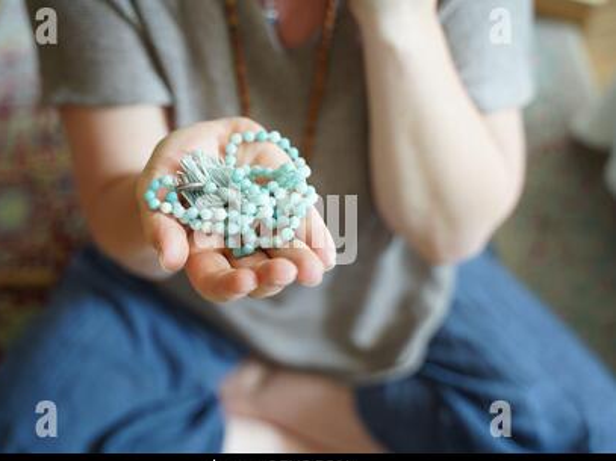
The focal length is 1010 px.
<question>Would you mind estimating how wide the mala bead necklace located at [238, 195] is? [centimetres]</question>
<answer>10.0 centimetres or so.</answer>
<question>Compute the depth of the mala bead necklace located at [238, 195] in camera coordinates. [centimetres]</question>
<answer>59.2 centimetres from the camera.</answer>
